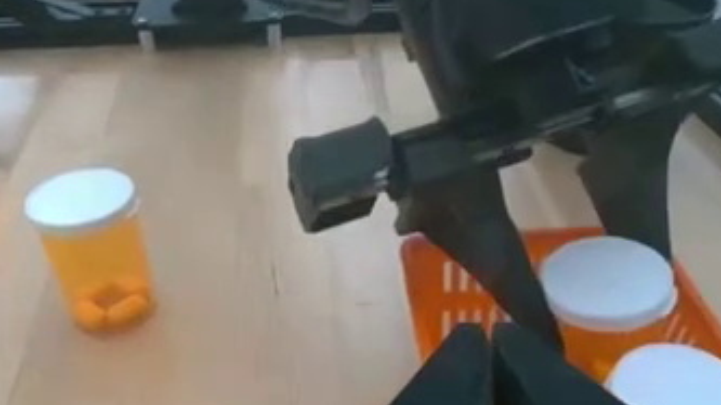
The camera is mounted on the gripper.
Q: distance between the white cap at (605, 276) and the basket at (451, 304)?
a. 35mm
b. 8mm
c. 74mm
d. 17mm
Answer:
c. 74mm
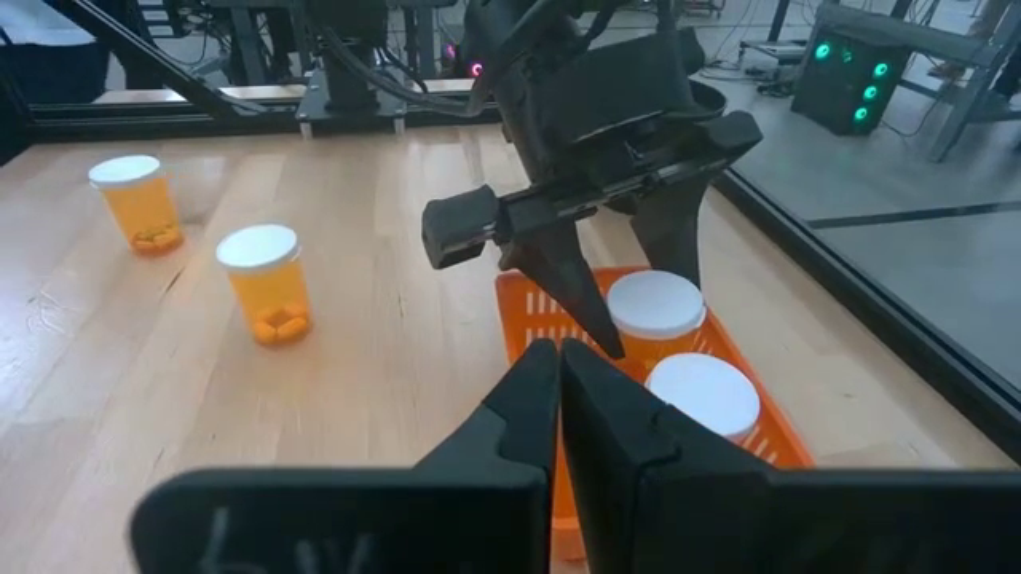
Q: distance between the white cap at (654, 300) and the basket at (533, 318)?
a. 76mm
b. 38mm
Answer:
a. 76mm
